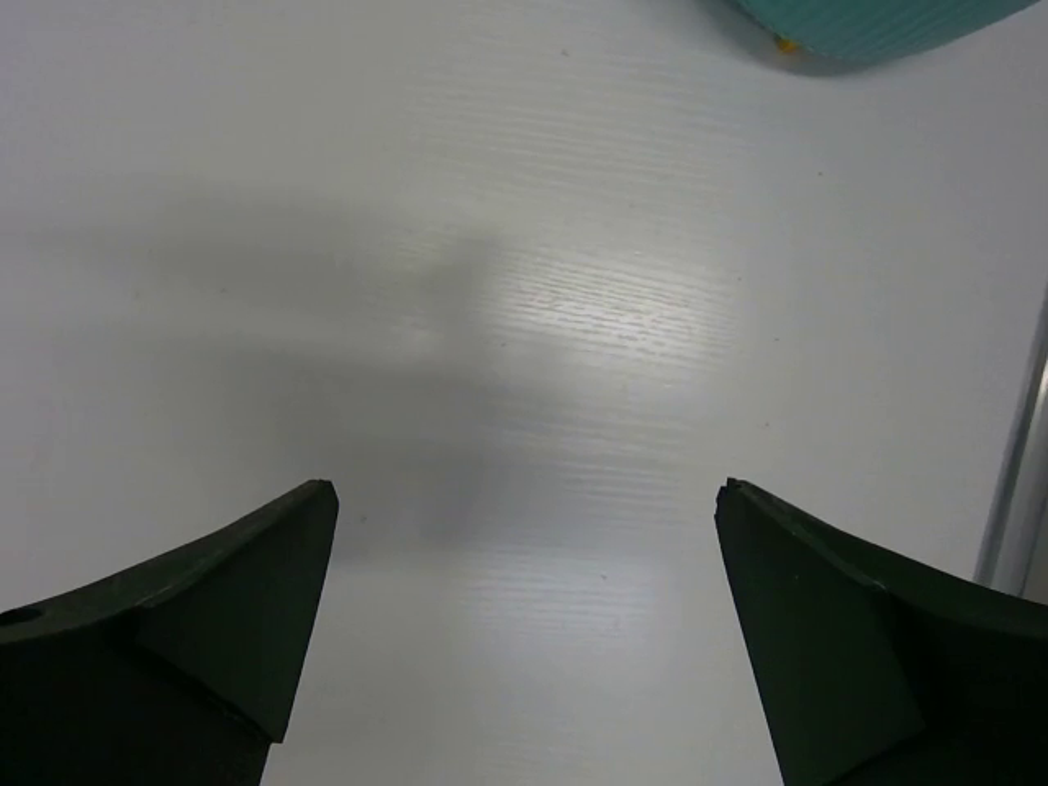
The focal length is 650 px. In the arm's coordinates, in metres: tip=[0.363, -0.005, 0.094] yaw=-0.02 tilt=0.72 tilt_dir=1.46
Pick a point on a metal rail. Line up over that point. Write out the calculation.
Metal rail: at (1016, 475)
Spot straight below the gripper: (503, 417)
Error right in the picture: about 0.235 m
Error up in the picture: about -0.032 m
Picture right, in the arm's axes = (cos(yaw), sin(yaw)) = (cos(-0.02), sin(-0.02)) = (1.000, -0.020)
Picture up, in the arm's axes = (-sin(yaw), cos(yaw)) = (0.020, 1.000)
Move = error right * picture right + error up * picture up = 0.235 * (1.000, -0.020) + (-0.032) * (0.020, 1.000) = (0.234, -0.037) m
Goal = tip + move = (0.363, -0.005) + (0.234, -0.037) = (0.597, -0.042) m
Distance to move = sqrt(0.234^2 + (-0.037)^2) = 0.237 m
Lined up already (within 0.02 m)? 0.237 >= 0.02, so no
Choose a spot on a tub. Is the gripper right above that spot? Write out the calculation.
Tub: at (867, 25)
Spot straight below the gripper: (503, 417)
Error right in the picture: about 0.113 m
Error up in the picture: about 0.131 m
Picture right, in the arm's axes = (cos(yaw), sin(yaw)) = (cos(-0.02), sin(-0.02)) = (1.000, -0.020)
Picture up, in the arm's axes = (-sin(yaw), cos(yaw)) = (0.020, 1.000)
Move = error right * picture right + error up * picture up = 0.113 * (1.000, -0.020) + 0.131 * (0.020, 1.000) = (0.116, 0.129) m
Goal = tip + move = (0.363, -0.005) + (0.116, 0.129) = (0.479, 0.124) m
Distance to move = sqrt(0.116^2 + 0.129^2) = 0.173 m
Lined up (within 0.02 m)? 0.173 >= 0.02, so no
